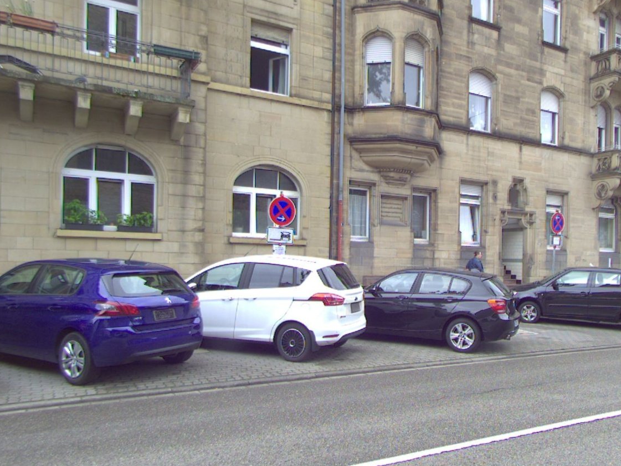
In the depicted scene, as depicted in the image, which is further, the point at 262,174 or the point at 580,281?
the point at 262,174

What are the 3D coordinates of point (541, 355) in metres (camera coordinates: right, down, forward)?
(4.04, 2.04, 9.13)

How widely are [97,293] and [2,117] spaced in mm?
6859

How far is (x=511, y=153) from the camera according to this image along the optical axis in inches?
746

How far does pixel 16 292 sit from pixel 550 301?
38.3 ft

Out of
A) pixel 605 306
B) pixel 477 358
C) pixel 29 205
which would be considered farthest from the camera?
pixel 605 306

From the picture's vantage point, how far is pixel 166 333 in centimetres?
718

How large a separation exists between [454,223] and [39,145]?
11897mm

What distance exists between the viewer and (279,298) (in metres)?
8.53

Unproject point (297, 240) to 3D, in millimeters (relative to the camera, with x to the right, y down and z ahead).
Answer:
(-330, 204, 15063)

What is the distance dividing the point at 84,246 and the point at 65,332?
5781 mm

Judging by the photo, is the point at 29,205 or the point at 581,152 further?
the point at 581,152

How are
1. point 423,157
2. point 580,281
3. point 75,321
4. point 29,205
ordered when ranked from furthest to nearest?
1. point 423,157
2. point 580,281
3. point 29,205
4. point 75,321

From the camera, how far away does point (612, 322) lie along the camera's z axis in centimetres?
1351

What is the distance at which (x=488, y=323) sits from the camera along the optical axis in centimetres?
944

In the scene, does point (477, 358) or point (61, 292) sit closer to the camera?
point (61, 292)

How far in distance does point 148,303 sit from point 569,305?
35.0ft

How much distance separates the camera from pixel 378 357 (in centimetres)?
867

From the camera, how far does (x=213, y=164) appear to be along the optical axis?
14.1m

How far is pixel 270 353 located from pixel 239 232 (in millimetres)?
6359

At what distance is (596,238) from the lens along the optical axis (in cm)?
2228

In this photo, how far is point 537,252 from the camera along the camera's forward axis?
1945 cm

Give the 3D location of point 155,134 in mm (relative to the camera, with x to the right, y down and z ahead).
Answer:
(-3546, -2174, 13076)
